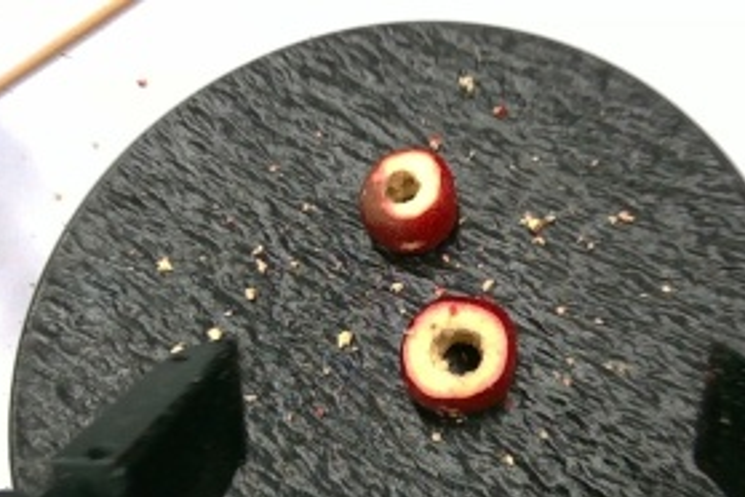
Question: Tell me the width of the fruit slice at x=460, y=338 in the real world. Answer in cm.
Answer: 2.8 centimetres

